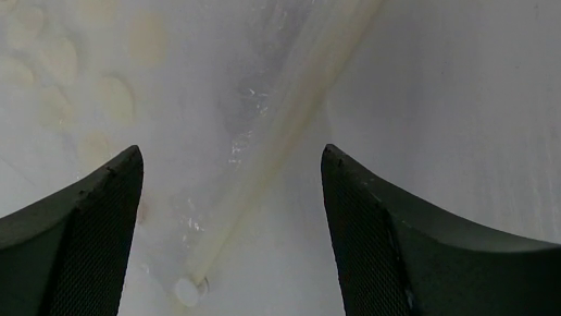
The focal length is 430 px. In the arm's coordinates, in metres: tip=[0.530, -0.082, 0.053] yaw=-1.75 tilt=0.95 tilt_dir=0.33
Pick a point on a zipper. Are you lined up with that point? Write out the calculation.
Zipper: pixel (318, 79)
Going straight down, the gripper lands at: (276, 140)
Gap right in the image ≈ 0.019 m
Gap up in the image ≈ 0.026 m
Image right, in the arm's axes = (cos(yaw), sin(yaw)) = (cos(-1.75), sin(-1.75)) = (-0.178, -0.984)
Image up, in the arm's axes = (-sin(yaw), cos(yaw)) = (0.984, -0.178)
Move = gap right · image right + gap up · image up = 0.019 · (-0.178, -0.984) + 0.026 · (0.984, -0.178) = (0.022, -0.023) m
New position = tip + move = (0.530, -0.082) + (0.022, -0.023) = (0.552, -0.105) m
Length of the move = √(0.022² + (-0.023)²) = 0.032 m
Lined up (within 0.02 m)? 0.032 ≥ 0.02, so no
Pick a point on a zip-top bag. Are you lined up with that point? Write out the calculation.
Zip-top bag: pixel (102, 2)
Going straight down, the gripper lands at: (276, 140)
Gap right in the image ≈ -0.103 m
Gap up in the image ≈ 0.065 m
Image right, in the arm's axes = (cos(yaw), sin(yaw)) = (cos(-1.75), sin(-1.75)) = (-0.178, -0.984)
Image up, in the arm's axes = (-sin(yaw), cos(yaw)) = (0.984, -0.178)
Move = gap right · image right + gap up · image up = -0.103 · (-0.178, -0.984) + 0.065 · (0.984, -0.178) = (0.082, 0.090) m
New position = tip + move = (0.530, -0.082) + (0.082, 0.090) = (0.612, 0.008) m
Length of the move = √(0.082² + 0.090²) = 0.122 m
Lined up (within 0.02 m)? 0.122 ≥ 0.02, so no
